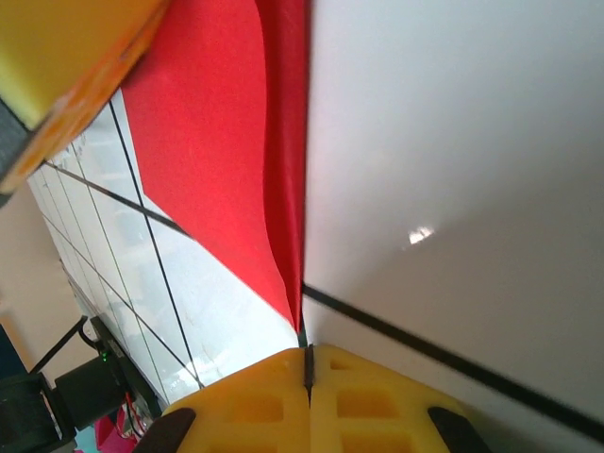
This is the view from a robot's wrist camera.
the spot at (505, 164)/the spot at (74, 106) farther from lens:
The spot at (74, 106)
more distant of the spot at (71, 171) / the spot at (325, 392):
The spot at (71, 171)
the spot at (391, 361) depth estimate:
0.075m
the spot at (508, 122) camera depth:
0.043m
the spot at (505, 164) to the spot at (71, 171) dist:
0.286m
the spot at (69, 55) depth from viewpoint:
0.061m
